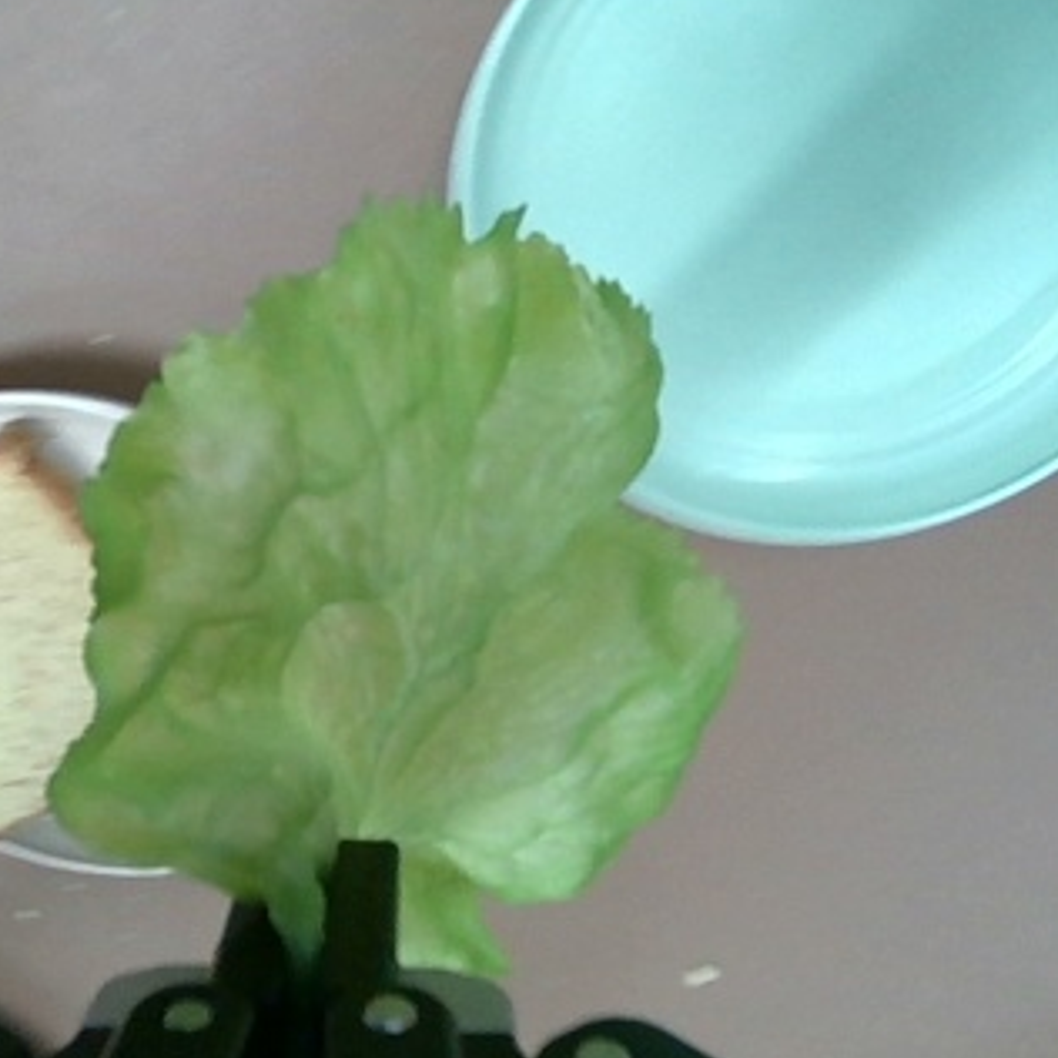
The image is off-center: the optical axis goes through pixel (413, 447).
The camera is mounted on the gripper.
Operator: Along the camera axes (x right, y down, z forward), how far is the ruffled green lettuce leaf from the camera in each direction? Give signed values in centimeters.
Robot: (-0.4, 1.6, 15.9)
